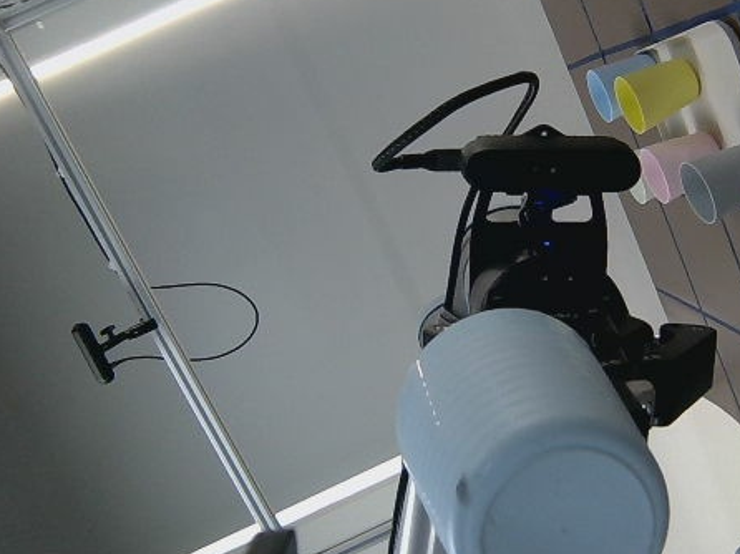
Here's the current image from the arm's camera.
Input: Would a person facing the camera need to reach to their right to get the yellow cup at 662,88?
Output: No
Input: In an upside-down mirrored copy of this picture, flipped only top to bottom, which half holds the yellow cup at 662,88: right or left?
Output: Right
